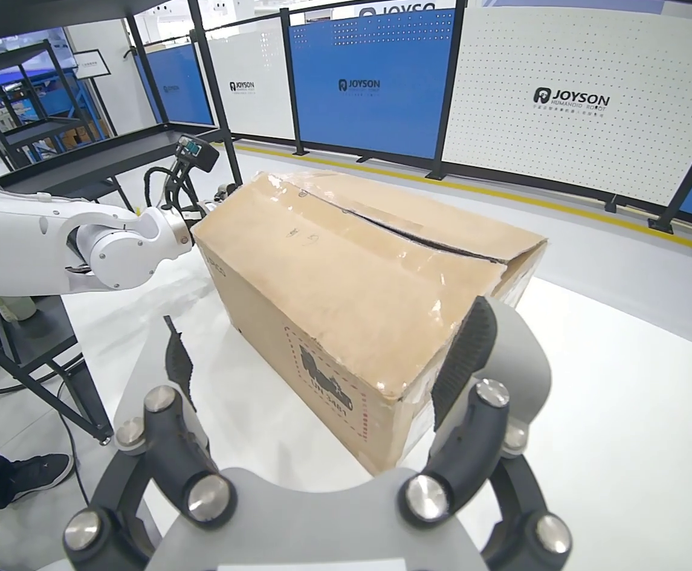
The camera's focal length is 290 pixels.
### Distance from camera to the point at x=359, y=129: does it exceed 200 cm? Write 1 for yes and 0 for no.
1

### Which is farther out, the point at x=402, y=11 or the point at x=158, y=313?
The point at x=402, y=11

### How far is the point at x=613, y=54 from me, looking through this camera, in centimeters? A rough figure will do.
149 cm

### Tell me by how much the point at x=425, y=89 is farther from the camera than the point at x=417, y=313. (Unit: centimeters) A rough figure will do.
193 cm

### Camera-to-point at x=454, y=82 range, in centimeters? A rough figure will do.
201 cm

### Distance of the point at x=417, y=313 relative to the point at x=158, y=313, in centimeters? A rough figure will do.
43 cm

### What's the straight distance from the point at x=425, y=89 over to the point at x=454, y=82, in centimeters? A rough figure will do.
21 cm

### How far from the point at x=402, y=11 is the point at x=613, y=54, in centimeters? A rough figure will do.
129 cm

